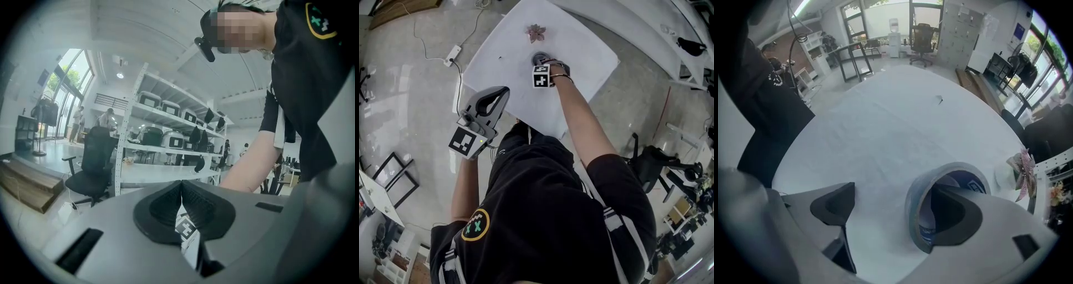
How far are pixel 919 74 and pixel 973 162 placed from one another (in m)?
0.299

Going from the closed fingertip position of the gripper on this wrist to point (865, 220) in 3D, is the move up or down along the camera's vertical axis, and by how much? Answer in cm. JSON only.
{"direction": "down", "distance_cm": 5.8}

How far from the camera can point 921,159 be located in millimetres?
129

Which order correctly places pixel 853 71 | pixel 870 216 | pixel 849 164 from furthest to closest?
1. pixel 853 71
2. pixel 849 164
3. pixel 870 216

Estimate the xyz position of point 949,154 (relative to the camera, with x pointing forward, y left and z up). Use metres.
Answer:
(0.129, -0.093, -0.018)

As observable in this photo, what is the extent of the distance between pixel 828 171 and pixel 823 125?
0.400ft

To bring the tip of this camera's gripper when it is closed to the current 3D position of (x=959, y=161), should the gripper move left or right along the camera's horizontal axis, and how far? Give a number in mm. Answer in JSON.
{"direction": "right", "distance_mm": 116}

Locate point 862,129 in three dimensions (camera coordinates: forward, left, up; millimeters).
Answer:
(158, 66, 30)

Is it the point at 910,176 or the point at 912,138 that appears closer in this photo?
the point at 910,176

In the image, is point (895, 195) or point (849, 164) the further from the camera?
point (849, 164)

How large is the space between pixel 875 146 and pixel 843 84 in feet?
7.090

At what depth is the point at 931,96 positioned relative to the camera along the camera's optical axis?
187 millimetres

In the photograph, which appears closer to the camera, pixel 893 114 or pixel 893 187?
pixel 893 187

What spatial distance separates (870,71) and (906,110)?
7.069 feet

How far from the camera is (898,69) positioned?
25.3cm

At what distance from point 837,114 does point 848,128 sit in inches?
2.64

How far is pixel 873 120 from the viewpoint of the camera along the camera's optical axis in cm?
16.5

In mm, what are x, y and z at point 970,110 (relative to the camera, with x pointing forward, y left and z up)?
(166, -193, 86)

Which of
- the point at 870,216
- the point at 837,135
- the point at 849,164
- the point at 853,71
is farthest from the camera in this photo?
the point at 853,71

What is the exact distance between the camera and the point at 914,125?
0.508ft

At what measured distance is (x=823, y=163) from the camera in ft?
0.437

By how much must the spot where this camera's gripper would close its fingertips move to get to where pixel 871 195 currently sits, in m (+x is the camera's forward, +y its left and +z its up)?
(0.003, 0.029, -0.022)

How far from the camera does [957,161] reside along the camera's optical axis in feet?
0.406

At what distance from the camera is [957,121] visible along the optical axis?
15.5cm

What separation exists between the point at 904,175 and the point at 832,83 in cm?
272.0

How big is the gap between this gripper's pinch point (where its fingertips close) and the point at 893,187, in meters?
0.013

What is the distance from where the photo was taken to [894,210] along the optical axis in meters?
0.099
